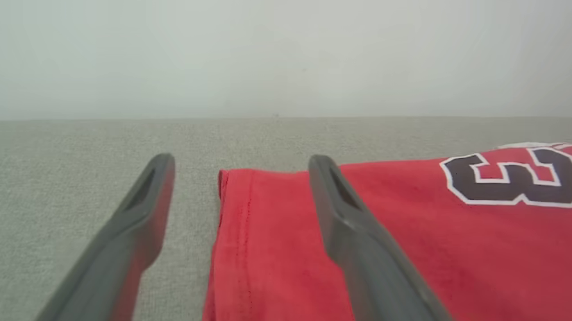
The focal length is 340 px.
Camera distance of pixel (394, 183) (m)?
Looks like 0.224 metres.

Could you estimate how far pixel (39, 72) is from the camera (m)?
0.409 metres from the camera.

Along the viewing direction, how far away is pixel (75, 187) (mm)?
The camera is 221 millimetres from pixel (75, 187).

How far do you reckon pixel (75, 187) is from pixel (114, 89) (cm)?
The distance is about 28.5 centimetres.

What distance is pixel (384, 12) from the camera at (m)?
It's roughly 0.527 metres from the lens.

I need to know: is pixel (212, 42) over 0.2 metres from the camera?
yes

